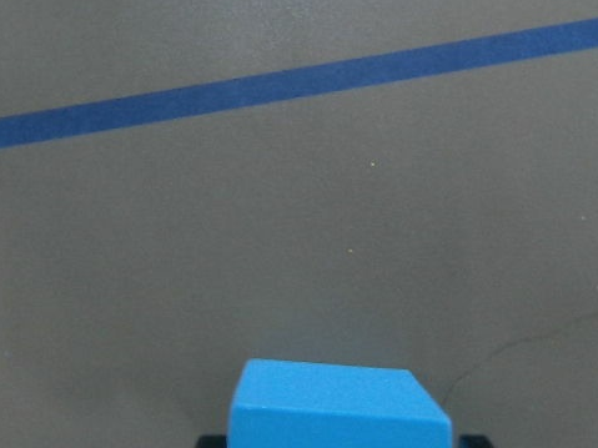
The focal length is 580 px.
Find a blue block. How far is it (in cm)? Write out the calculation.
Pixel: (290, 404)
Edge pixels: (232, 403), (436, 403)
Apparent size = 436 - 232 = 204 px
Real size: about 5.0 cm
Distance from the camera = focal length * real size / apparent size = 580 * 5.0 / 204 = 14.2 cm
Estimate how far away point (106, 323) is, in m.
0.180
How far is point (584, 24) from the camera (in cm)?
19.4
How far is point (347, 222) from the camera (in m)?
0.185
